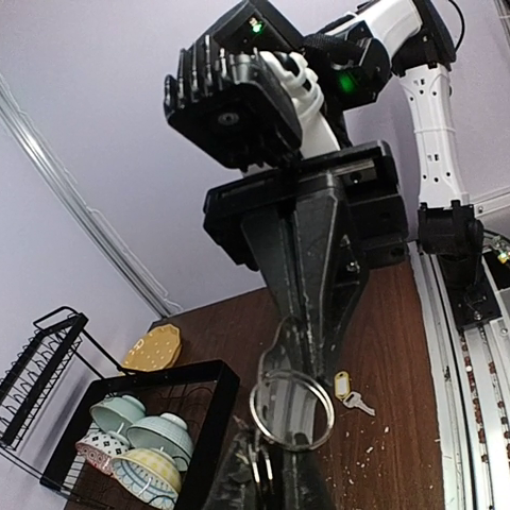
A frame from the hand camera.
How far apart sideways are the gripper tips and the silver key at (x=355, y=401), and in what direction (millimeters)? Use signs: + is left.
-115
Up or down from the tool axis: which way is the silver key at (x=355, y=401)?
down
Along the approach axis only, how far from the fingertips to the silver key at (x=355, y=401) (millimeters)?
276
